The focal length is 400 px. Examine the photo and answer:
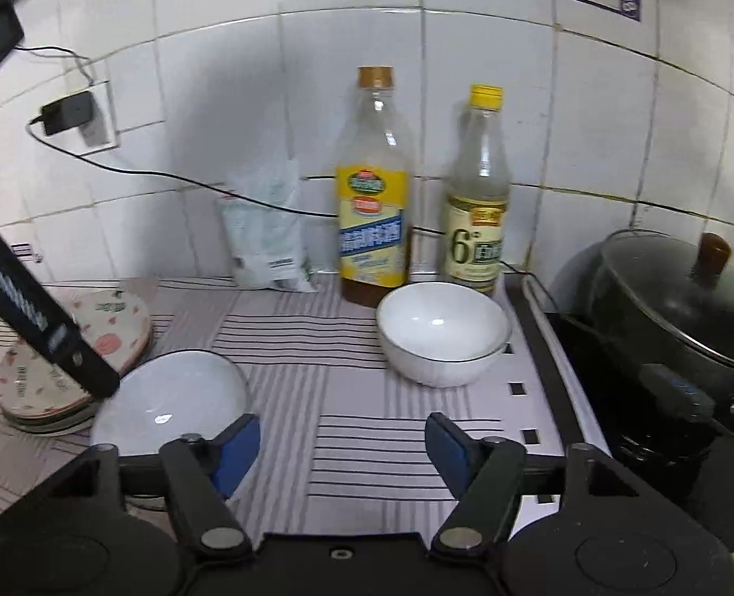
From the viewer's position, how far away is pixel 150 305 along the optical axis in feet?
1.52

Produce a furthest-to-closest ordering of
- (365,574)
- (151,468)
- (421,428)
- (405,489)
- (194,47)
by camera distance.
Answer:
(194,47) → (421,428) → (405,489) → (151,468) → (365,574)

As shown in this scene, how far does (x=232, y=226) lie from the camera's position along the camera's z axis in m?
0.44

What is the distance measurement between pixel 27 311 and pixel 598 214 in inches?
22.81

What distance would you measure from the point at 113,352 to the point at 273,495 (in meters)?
0.24

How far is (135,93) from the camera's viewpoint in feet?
1.28

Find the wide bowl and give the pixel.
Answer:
(168, 400)

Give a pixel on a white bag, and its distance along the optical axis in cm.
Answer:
(268, 233), 44.4 cm

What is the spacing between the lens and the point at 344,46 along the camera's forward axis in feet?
1.24

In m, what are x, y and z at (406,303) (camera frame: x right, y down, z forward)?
(0.037, 0.005, 0.387)

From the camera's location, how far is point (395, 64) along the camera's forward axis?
1.276 ft

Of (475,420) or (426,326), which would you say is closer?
(475,420)

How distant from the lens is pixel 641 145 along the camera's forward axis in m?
0.41

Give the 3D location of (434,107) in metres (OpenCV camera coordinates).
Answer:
(0.077, -0.212, 0.415)

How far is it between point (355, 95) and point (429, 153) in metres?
0.11

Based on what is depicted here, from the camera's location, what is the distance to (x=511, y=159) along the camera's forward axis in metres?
0.44

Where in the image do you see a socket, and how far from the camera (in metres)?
(102, 131), 0.409 metres

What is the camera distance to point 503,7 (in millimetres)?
342

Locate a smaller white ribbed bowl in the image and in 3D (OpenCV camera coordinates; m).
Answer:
[441, 330], at (0.073, 0.031, 0.392)

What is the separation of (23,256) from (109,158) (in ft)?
0.87

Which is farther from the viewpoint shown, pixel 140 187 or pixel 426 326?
pixel 140 187

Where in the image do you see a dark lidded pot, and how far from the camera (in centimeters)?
(682, 303), 38.3 centimeters
